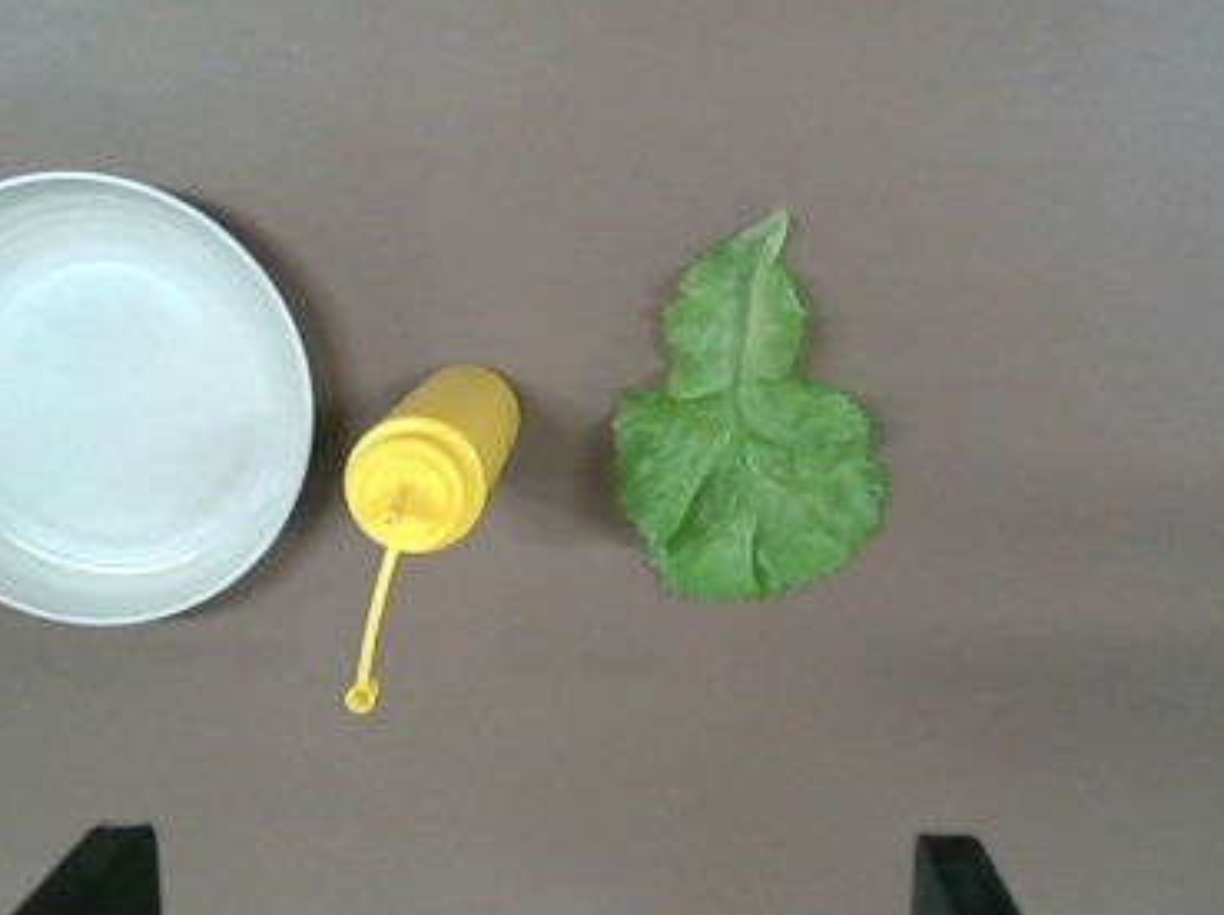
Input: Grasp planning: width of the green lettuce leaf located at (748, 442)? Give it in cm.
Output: 9.7
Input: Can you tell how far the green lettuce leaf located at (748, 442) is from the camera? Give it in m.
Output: 0.554
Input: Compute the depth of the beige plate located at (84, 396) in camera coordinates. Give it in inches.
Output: 22.5
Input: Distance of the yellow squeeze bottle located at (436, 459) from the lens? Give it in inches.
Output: 16.6
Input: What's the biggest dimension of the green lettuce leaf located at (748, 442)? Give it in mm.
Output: 140
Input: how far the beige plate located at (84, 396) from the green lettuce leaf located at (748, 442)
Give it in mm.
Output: 295
